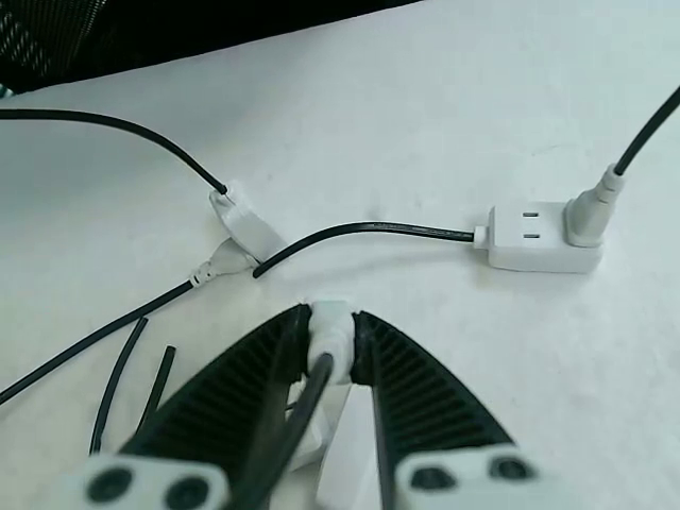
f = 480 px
[request] the white plug at (332,338) or the seated plug at (589,206) nearer to camera
[reply] the white plug
[request] How far is the served block at (531,236) from me, looking through this camera (meters)?
[reply] roughly 0.230m
[request] Compute the depth of point (104,463) in camera coordinates. [meters]
[reply] roughly 0.075m
[request] what depth is point (27,210) at
[meters]
[reply] roughly 0.344m
[request] Find the distance between the seated plug at (589,206) and point (104,463). [meters]
[reply] roughly 0.202m
